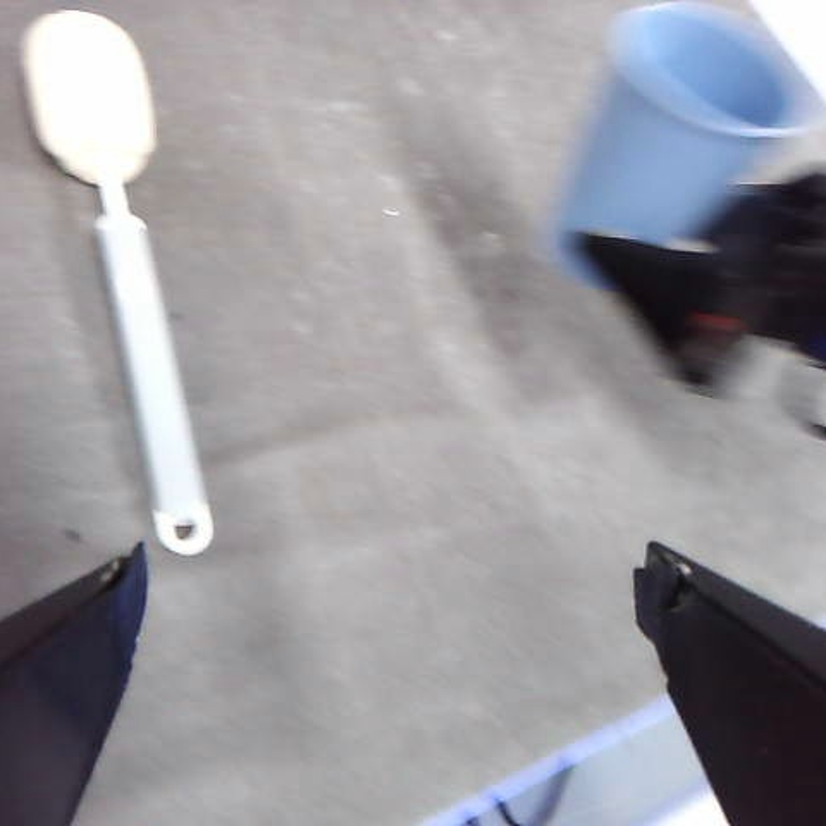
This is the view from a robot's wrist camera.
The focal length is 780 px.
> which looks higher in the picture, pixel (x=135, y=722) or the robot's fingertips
The robot's fingertips.
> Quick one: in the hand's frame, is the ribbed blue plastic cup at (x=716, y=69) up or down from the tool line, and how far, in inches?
Up: 3.7 inches.
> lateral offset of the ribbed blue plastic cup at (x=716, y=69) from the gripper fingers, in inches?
Right: 5.8 inches.
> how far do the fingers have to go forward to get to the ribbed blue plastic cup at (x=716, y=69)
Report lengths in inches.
10.9 inches.
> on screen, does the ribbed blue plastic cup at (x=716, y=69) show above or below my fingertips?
Above.
